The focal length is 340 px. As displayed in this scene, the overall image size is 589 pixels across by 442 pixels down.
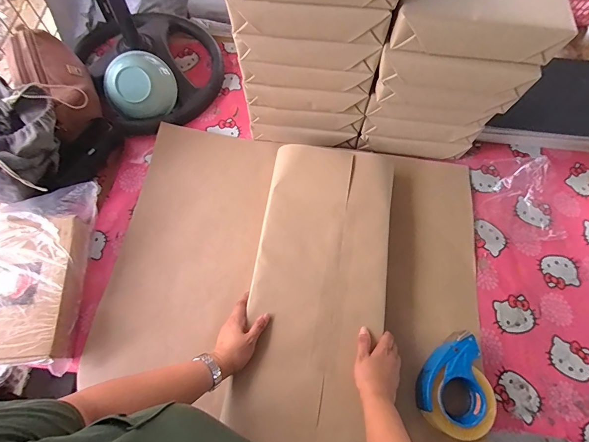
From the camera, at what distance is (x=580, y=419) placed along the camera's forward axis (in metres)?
0.636

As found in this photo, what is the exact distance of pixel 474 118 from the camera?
27.76 inches

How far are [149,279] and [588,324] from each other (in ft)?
2.968

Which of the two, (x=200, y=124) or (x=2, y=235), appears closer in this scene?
(x=2, y=235)

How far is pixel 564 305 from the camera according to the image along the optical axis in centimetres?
71.8

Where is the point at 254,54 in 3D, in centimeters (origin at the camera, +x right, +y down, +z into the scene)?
(-7.3, -30.4, 62.2)

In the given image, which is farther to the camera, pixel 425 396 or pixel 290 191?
pixel 290 191

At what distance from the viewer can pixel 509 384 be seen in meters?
0.659

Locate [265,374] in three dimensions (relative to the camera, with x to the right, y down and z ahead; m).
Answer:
(-0.050, 0.261, 0.585)

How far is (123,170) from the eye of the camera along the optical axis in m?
0.808

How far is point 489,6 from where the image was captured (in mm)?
512

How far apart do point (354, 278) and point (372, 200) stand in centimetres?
18.4

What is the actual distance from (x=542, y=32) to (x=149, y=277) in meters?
0.798

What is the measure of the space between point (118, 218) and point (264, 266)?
0.351m

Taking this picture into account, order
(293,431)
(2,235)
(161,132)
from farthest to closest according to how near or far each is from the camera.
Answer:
(161,132)
(2,235)
(293,431)

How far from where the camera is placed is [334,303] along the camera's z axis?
0.638 m

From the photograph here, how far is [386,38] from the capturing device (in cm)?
56.5

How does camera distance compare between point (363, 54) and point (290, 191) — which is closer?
point (363, 54)

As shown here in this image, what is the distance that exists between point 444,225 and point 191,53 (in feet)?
2.652

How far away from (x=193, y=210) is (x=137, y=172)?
17.5cm

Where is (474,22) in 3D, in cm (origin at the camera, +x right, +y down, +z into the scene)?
(27.1, -29.8, 51.4)

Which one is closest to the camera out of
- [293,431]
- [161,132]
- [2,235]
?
[293,431]

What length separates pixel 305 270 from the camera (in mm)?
661
